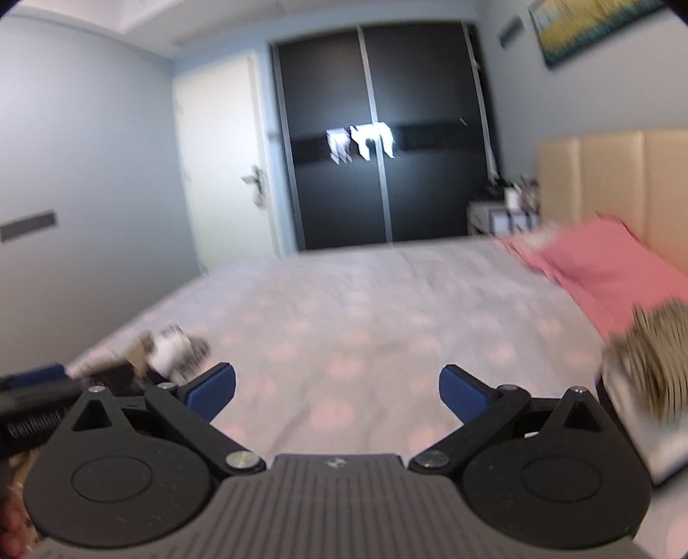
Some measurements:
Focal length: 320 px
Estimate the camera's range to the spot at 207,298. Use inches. 48.7 inches
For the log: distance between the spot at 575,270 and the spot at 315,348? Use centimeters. 81.1 centimeters
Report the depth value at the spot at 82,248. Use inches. 59.8 inches
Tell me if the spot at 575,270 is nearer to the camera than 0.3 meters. no
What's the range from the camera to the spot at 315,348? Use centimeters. 74.4 centimeters
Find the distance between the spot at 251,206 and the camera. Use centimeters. 260.4 centimeters
